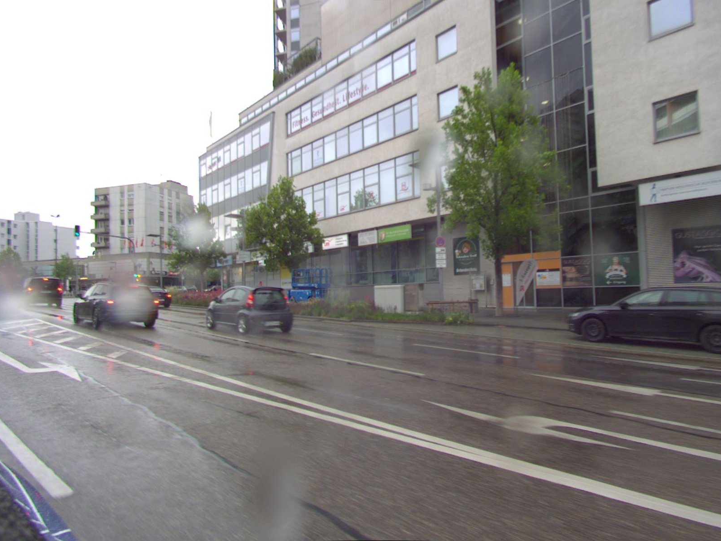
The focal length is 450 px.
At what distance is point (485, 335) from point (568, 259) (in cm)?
1159

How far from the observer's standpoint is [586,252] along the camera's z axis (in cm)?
2490

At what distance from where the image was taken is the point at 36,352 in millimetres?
9674

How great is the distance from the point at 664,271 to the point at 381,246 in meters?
18.6

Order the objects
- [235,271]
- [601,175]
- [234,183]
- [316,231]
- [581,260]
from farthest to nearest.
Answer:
[235,271]
[234,183]
[316,231]
[601,175]
[581,260]

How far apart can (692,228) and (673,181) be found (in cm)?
234

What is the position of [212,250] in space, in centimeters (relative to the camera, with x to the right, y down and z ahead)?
(-1451, -189, 4497)

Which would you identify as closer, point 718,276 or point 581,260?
point 718,276

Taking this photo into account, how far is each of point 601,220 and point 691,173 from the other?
13.9ft

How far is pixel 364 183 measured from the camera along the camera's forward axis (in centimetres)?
3241

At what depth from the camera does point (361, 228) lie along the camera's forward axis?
32311 mm

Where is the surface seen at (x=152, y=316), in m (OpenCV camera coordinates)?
(-6.42, 1.37, 14.23)

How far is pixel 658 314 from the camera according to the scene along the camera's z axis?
412 inches

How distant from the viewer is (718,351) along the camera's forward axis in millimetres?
9529

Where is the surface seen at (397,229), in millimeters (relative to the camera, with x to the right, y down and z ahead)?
(2464, -2624, 29683)

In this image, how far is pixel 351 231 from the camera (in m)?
33.1

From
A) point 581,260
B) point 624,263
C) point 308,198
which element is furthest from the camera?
point 308,198

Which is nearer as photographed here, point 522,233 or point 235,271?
point 522,233

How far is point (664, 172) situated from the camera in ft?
58.6

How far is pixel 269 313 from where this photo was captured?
1253 cm

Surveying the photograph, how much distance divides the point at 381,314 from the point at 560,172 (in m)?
10.4

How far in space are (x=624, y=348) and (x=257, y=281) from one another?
134ft

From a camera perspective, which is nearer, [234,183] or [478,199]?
[478,199]
